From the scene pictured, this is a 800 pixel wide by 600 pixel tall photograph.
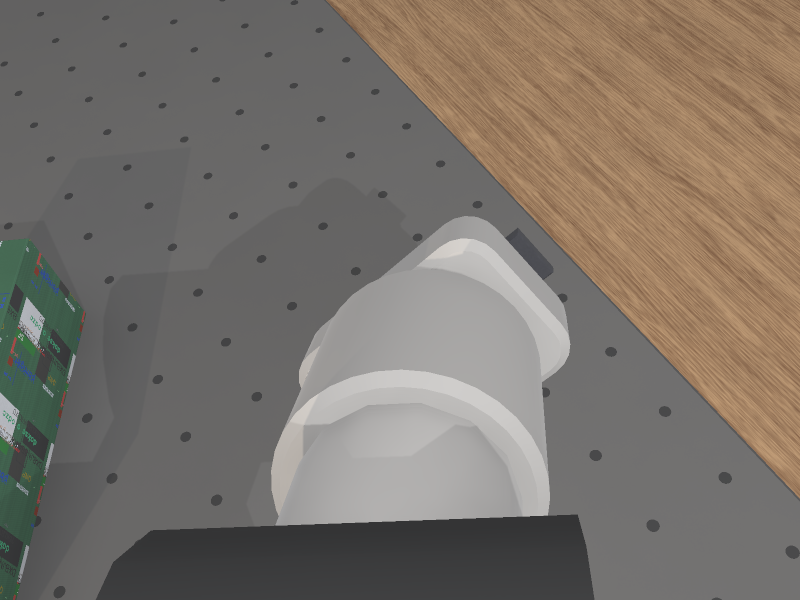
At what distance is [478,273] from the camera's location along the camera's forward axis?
0.896 ft

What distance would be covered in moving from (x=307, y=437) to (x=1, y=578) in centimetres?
25.8

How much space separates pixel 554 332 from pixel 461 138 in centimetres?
118.3

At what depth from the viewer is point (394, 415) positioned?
206 millimetres

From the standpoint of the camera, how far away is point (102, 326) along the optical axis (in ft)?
1.632

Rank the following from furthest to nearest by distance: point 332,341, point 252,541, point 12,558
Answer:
point 12,558 > point 332,341 > point 252,541

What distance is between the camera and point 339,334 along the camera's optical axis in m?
0.249

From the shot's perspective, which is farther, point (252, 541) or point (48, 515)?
point (48, 515)

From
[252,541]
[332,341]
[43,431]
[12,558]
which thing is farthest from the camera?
[43,431]

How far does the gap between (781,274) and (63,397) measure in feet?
3.319

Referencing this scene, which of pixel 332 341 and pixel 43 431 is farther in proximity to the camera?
pixel 43 431

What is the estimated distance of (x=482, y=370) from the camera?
0.220m

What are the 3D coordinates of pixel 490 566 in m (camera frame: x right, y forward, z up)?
(0.015, 0.142, -0.043)

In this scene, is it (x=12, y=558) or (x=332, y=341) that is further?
(x=12, y=558)

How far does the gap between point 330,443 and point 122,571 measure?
64 millimetres

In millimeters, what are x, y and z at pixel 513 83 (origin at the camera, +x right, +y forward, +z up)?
(191, 1486, 364)

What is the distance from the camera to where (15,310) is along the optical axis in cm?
43.0

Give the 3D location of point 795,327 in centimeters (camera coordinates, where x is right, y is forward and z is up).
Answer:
(51.4, 114.9, -3.6)

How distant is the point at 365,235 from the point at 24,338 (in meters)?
0.190

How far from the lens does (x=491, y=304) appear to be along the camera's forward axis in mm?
260

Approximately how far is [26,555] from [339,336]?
0.863 feet

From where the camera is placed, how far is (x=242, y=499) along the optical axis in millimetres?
425

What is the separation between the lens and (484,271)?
10.73 inches
